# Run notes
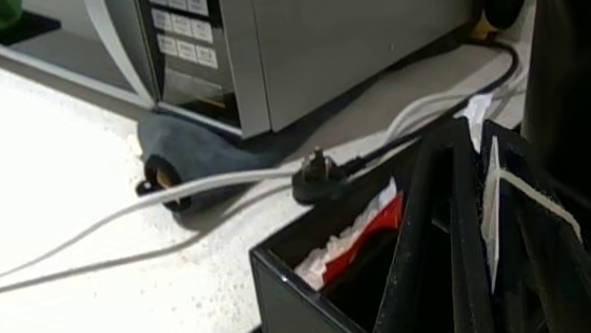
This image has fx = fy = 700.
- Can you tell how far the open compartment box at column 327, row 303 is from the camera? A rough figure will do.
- 0.30 metres
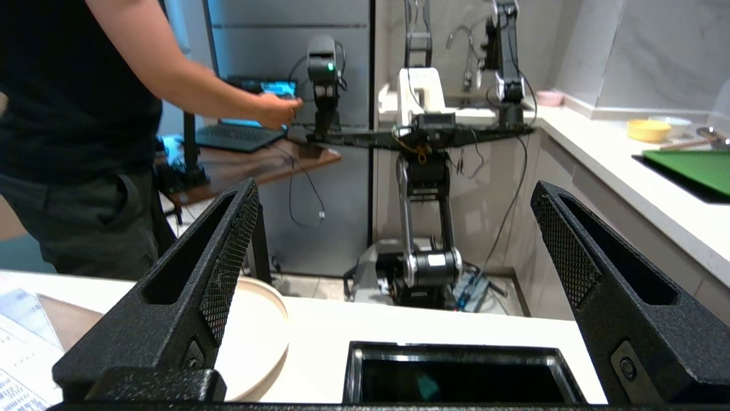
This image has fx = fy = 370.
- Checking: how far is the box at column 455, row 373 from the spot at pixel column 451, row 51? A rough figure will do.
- 1.90 metres
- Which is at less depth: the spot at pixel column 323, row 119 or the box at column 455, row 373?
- the box at column 455, row 373
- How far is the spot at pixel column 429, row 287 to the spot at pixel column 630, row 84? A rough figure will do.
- 1.04 metres
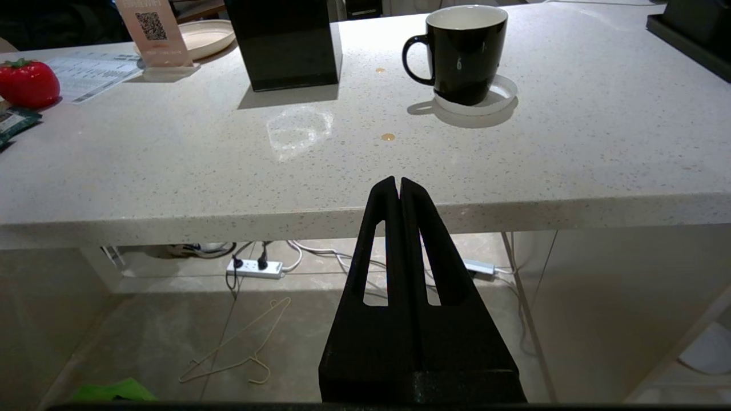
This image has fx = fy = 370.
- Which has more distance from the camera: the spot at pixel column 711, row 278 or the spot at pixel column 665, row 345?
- the spot at pixel column 665, row 345
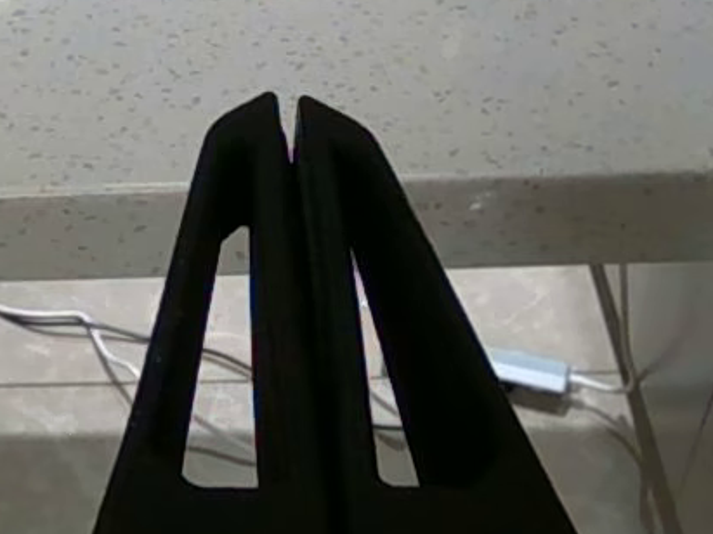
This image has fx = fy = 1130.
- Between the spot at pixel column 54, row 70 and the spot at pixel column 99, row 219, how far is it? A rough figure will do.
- 0.07 metres
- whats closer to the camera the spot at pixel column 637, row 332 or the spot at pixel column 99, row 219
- the spot at pixel column 99, row 219
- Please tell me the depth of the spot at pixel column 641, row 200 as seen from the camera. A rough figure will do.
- 0.35 metres
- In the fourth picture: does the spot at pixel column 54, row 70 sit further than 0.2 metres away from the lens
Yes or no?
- yes
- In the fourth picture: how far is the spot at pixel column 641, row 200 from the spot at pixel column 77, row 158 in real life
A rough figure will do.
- 0.17 metres
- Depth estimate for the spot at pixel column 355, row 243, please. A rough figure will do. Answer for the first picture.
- 0.33 metres
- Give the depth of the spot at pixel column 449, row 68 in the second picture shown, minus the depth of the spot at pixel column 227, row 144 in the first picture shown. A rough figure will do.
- 1.33 metres
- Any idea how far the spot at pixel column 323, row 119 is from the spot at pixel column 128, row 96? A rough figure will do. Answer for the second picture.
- 0.65 metres
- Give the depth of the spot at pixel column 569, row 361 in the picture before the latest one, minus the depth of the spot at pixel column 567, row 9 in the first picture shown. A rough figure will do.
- 0.50 metres
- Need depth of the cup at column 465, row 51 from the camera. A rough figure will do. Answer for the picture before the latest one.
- 0.41 metres
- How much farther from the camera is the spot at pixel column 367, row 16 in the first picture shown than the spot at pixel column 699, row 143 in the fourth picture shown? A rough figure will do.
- 0.25 metres
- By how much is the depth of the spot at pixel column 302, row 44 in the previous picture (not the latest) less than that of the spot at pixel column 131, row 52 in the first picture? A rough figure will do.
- 0.08 metres
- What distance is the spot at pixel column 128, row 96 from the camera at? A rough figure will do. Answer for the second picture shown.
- 0.66 metres
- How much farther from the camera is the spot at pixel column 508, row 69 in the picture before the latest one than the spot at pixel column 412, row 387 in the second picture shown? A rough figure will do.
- 0.29 metres
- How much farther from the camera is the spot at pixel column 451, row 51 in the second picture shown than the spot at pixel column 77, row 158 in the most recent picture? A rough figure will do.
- 1.52 metres
